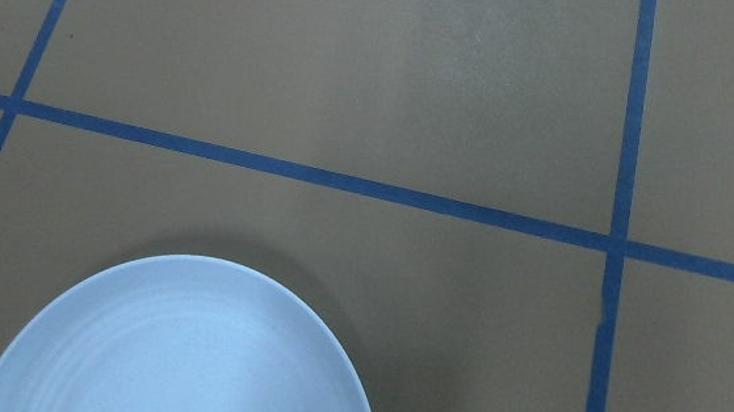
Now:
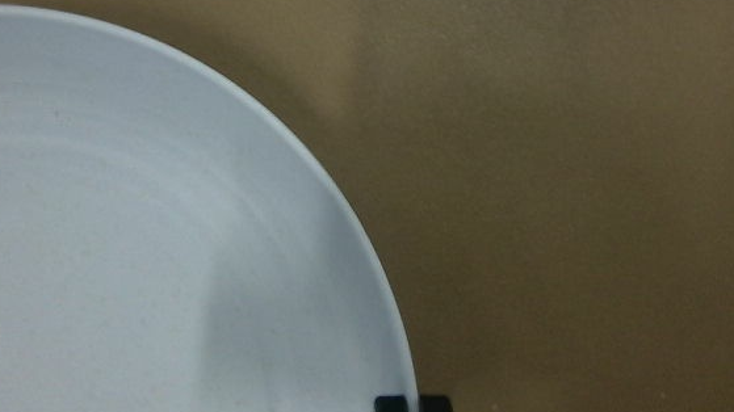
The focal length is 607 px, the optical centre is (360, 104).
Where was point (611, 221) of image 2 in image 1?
out of view
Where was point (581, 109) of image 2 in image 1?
[460, 365]
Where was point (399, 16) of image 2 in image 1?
[365, 303]
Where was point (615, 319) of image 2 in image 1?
out of view
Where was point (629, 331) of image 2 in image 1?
out of view
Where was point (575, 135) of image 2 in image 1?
[457, 380]
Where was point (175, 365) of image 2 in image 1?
out of view
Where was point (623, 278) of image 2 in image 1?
out of view
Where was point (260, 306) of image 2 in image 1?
out of view
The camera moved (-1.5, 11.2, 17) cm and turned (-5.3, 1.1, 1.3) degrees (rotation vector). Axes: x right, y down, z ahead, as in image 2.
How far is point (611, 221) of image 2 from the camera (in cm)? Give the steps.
Match in image 1: out of view, so can't triangulate
Depth: about 17.8 cm
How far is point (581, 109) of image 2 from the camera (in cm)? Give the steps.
Match in image 1: (460, 365)
Lens distortion: small
With the camera's turn undone = (460, 365) rotated by (5.3, -1.1, -1.3) degrees = (450, 298)
Shift in y = 298 - 109 = 189 px
Pixels from centre = 298 - 104 = 194 px
Depth = (focal length * move down - pixels from centre * move ahead) / shift = (607 * 11.2 - 194 * 17) / 189 = (6798.4 - 3298) / 189 = 3500.4 / 189 = 18.5 cm
